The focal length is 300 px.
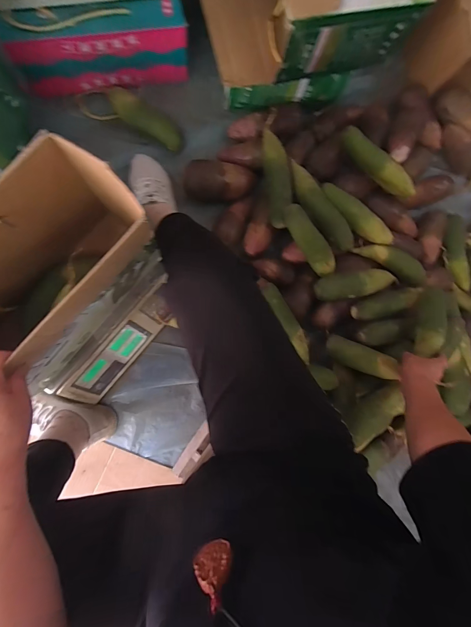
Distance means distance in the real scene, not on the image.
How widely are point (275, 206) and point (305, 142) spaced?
223 mm

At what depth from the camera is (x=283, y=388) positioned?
17.50 inches

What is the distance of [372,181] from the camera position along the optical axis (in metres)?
0.730

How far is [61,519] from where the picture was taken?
1.596 feet

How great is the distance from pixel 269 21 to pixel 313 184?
1.051 feet

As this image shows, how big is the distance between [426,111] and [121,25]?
72.2 centimetres

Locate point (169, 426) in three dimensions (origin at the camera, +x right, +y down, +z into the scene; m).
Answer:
(-0.159, 0.271, 0.722)

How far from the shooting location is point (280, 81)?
1.981ft

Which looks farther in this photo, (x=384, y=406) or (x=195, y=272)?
(x=384, y=406)

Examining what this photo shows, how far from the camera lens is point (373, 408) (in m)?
0.589

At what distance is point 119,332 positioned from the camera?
63.0 centimetres

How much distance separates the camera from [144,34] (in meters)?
0.587

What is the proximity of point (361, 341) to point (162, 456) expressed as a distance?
534mm

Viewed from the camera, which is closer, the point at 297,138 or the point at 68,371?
the point at 68,371

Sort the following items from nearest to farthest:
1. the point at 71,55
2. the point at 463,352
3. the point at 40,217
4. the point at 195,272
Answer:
1. the point at 195,272
2. the point at 40,217
3. the point at 71,55
4. the point at 463,352

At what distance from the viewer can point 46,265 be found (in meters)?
0.555

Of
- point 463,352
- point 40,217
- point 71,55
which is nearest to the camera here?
point 40,217

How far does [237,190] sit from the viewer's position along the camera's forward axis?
692mm

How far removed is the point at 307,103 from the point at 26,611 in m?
0.946

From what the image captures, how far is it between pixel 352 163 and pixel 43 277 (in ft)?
2.341

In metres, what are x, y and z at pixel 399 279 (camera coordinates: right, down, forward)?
(0.394, -0.082, 0.724)

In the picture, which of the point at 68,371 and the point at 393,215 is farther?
the point at 393,215

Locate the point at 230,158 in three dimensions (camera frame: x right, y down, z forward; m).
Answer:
(-0.011, -0.364, 0.707)
